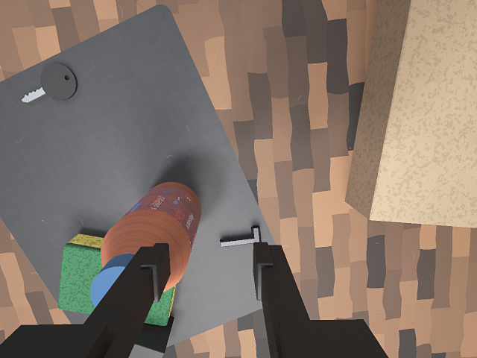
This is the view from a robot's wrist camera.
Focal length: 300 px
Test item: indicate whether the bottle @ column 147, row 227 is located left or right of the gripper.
Left, that's it.
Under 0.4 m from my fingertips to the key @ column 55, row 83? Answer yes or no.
Yes.
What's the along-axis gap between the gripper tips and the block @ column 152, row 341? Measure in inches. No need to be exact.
Around 4 in forward.
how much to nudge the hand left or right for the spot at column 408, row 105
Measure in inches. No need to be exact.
About 5 in right, I think.
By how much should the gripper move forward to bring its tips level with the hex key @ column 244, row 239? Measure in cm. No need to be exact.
13 cm ahead.
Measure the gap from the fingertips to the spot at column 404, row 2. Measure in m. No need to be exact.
The gap is 0.21 m.
